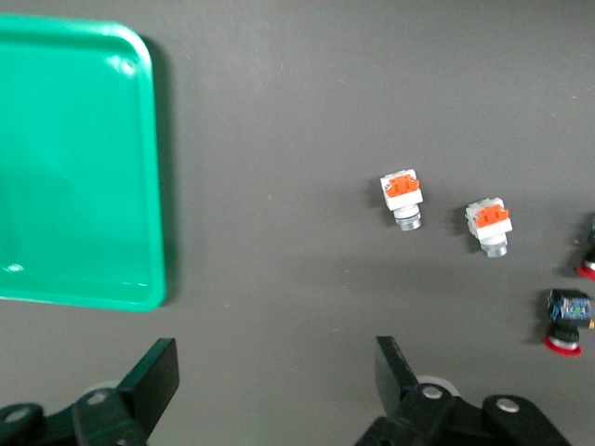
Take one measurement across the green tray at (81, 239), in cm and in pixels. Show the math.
Physical size: about 33.3 cm
Edge pixels: (82, 20), (82, 305)
Size in pixels = 305 - 20 = 285 px
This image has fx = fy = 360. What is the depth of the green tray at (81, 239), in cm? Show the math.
Depth = focal length * physical size / size in pixels = 360 * 33.3 / 285 = 42.1 cm
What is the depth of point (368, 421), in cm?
52.2
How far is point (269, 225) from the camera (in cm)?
43.9
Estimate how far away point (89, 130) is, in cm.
41.9
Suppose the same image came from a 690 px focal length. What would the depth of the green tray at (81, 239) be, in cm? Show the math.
Depth = focal length * physical size / size in pixels = 690 * 33.3 / 285 = 80.6 cm
